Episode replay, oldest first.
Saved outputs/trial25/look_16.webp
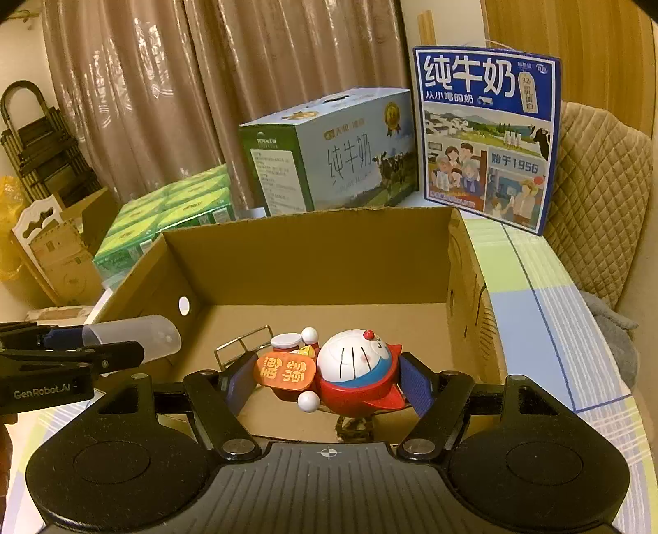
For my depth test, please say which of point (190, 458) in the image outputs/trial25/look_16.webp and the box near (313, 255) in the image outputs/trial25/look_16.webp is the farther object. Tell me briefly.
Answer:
The box near (313, 255) in the image outputs/trial25/look_16.webp, I'd say.
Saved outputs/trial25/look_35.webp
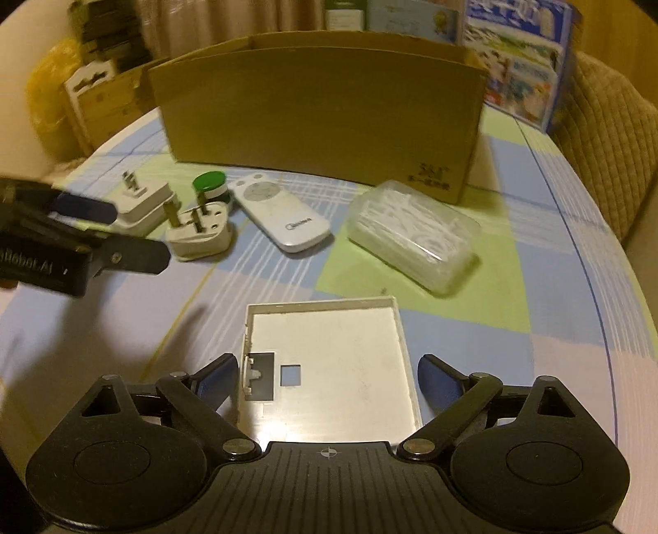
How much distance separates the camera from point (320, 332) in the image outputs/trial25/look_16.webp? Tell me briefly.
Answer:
Estimated at 34.6 centimeters.
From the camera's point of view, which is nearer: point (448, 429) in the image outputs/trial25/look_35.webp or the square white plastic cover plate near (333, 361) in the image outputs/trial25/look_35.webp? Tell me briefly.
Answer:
Point (448, 429) in the image outputs/trial25/look_35.webp is closer.
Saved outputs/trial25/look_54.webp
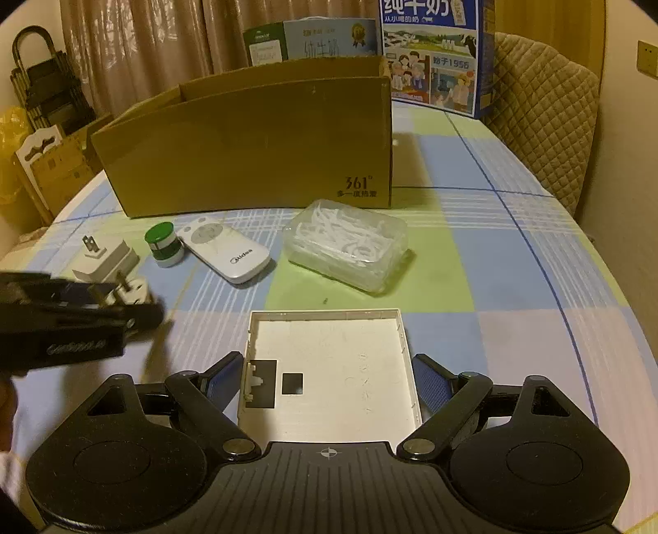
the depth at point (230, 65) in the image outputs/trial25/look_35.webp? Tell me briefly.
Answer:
About 21.1 centimeters from the camera.
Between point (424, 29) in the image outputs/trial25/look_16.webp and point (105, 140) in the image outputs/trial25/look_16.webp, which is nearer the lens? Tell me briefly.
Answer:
Point (424, 29) in the image outputs/trial25/look_16.webp is nearer.
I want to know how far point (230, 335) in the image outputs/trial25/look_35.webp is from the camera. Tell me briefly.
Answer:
Around 17.3 centimeters.
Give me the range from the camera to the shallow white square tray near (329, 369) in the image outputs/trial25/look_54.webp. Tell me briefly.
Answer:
The depth is 14.2 centimeters.
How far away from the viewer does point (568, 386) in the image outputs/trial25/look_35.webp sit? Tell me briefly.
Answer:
It's 14.1 centimeters away.
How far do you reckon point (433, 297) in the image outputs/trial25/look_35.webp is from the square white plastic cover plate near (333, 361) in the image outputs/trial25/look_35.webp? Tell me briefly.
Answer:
I'd say 8.5 centimeters.
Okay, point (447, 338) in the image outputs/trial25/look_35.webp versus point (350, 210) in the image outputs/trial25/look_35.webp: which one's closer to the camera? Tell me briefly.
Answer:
Point (447, 338) in the image outputs/trial25/look_35.webp is in front.
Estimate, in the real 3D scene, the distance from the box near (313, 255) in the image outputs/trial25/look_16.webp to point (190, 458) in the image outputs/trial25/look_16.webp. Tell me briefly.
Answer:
~28.0 centimeters
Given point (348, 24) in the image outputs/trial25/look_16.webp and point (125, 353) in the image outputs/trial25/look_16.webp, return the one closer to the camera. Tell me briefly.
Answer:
Going with point (125, 353) in the image outputs/trial25/look_16.webp.
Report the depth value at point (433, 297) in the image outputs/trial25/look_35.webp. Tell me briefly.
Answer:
About 19.0 centimeters.
